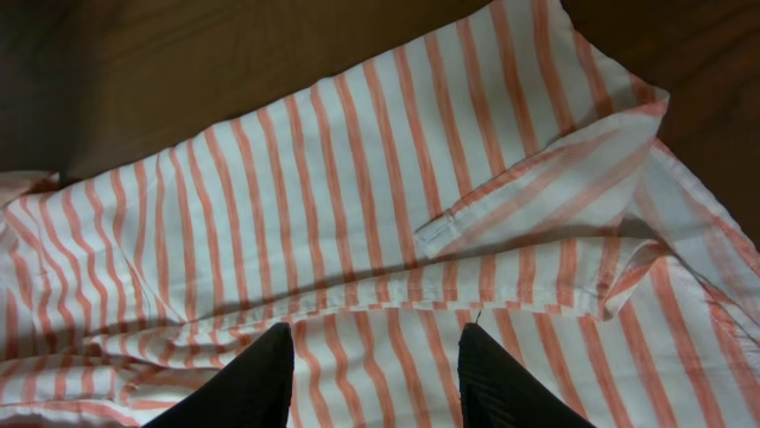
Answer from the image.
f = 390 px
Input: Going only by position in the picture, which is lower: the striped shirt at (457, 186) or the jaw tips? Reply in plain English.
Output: The jaw tips are lower in the picture.
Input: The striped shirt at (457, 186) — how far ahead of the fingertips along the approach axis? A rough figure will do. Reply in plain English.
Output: To be level with the striped shirt, the gripper must still advance 157mm.
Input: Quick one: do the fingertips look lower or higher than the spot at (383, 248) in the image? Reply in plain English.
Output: In the image, the fingertips appear lower than the spot at (383, 248).
